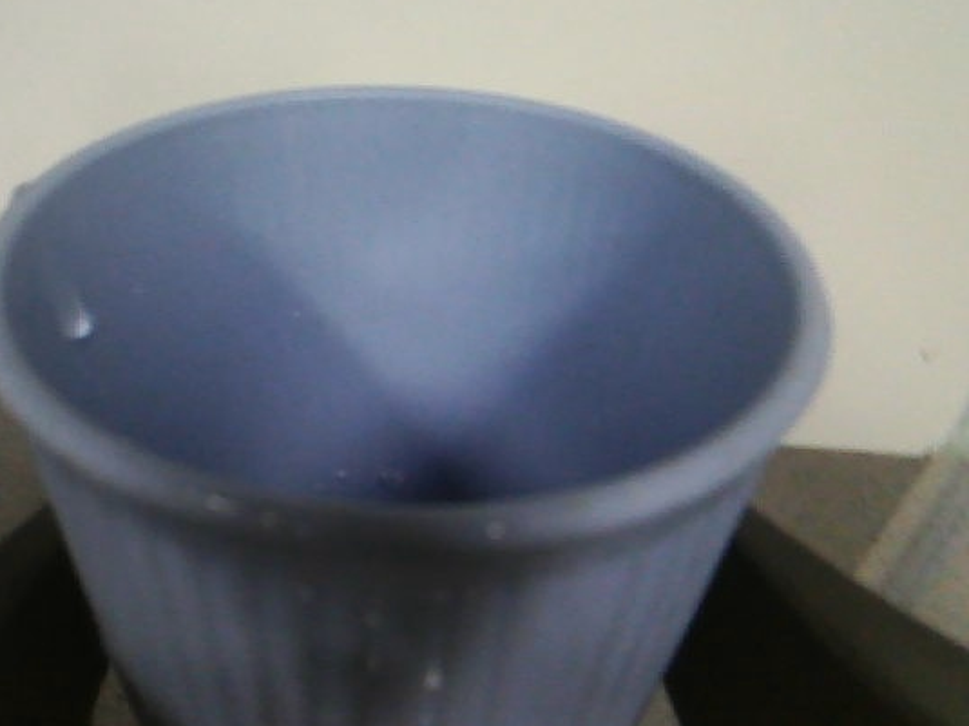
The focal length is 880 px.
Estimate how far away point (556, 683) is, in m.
0.067
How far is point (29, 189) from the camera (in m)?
0.089
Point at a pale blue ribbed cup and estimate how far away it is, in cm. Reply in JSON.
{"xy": [402, 390], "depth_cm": 13.7}
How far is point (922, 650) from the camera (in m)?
0.072
